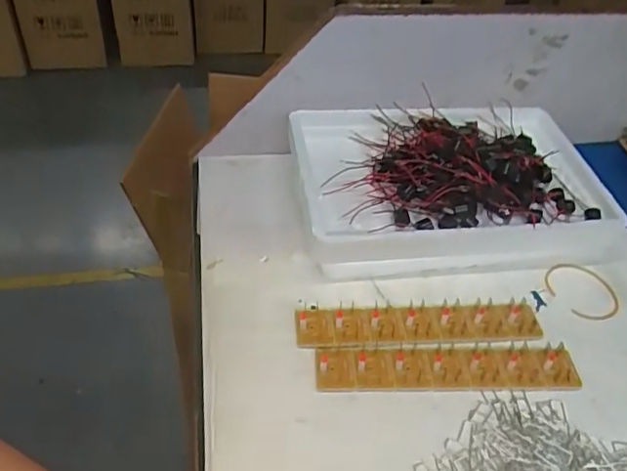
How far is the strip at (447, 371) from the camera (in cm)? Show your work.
Opposite edges: (315, 369), (574, 366)
Physical span ≈ 16.6 cm
Span in the image = √((574 - 315)² + (369 - 366)²) = 259 px
Focal length ≈ 560 px
Distance = focal length · physical span / span in the image = 560 · 16.6 / 259 = 35.9 cm
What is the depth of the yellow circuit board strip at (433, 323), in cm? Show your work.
Opposite edges: (296, 328), (538, 320)
Physical span ≈ 16.4 cm
Span in the image = √((538 - 296)² + (328 - 320)²) = 242 px
Distance = focal length · physical span / span in the image = 560 · 16.4 / 242 = 38.0 cm
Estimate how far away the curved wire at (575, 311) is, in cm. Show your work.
Opposite edges: (552, 266), (613, 316)
Physical span ≈ 6.0 cm
Span in the image = √((613 - 552)² + (316 - 266)²) = 79 px
Distance = focal length · physical span / span in the image = 560 · 6.0 / 79 = 42.5 cm
